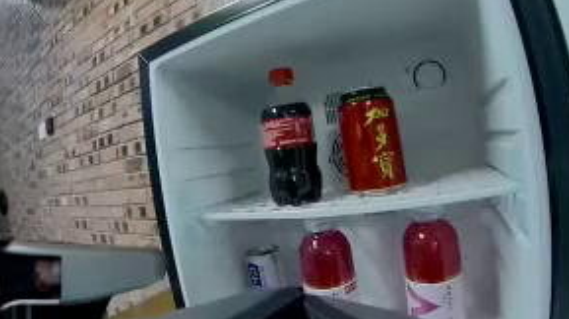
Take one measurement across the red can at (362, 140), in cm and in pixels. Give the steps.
Actual size ≈ 6.1 cm
Opposite edges: (343, 144), (398, 135)
Apparent size = √((398 - 343)² + (144 - 135)²) = 56 px
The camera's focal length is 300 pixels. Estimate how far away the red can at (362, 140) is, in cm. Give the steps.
Depth = focal length · actual size / apparent size = 300 · 6.1 / 56 = 32.7 cm
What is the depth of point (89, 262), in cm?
13.3
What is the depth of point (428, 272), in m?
0.30
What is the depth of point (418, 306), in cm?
30.4
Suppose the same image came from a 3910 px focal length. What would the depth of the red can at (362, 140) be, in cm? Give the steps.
Depth = focal length · actual size / apparent size = 3910 · 6.1 / 56 = 425.9 cm
